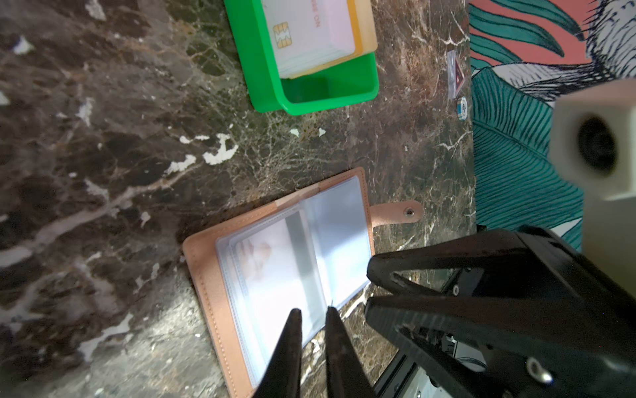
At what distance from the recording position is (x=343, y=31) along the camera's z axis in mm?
135

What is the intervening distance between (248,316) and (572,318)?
0.475 feet

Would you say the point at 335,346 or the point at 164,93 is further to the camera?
the point at 164,93

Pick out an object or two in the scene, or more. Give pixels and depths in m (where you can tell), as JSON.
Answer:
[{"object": "green tray", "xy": [326, 99]}, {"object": "credit cards", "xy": [309, 34], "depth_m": 0.128}]

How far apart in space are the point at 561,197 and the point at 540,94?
0.671ft

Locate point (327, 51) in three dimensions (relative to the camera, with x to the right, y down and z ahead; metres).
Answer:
(0.009, -0.077, 0.131)

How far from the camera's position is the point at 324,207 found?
17.4cm

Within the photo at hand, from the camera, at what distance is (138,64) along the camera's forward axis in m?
0.10

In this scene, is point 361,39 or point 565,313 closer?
point 565,313

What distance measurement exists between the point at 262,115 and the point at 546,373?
0.577 feet

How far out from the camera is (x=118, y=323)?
0.10m

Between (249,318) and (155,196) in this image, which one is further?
(249,318)

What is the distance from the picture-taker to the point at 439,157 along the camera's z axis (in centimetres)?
35.9

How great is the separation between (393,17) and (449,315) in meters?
0.29

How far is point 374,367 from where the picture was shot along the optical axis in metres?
0.24

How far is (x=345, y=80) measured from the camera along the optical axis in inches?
6.89

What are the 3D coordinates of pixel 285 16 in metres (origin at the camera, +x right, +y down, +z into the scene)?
(-0.015, -0.093, 0.126)

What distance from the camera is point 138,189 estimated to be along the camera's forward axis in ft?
0.35
